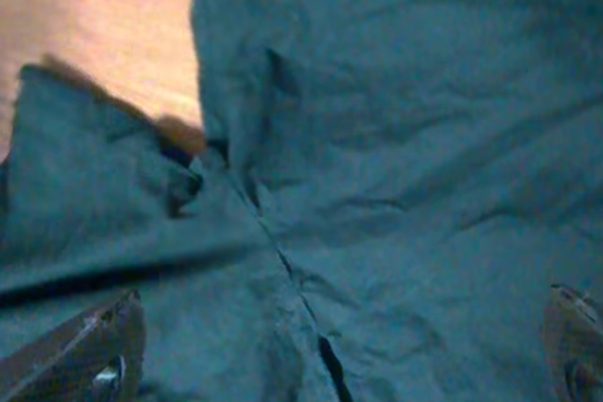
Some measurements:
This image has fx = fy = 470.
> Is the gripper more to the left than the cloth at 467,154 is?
Yes.
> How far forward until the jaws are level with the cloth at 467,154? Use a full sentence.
The forward distance from the fingertips along the tool axis to the cloth at 467,154 is 19.3 centimeters.
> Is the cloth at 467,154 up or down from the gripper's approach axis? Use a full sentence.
In the tool frame, pointing straight at the cloth at 467,154 requires the gripper to move down.
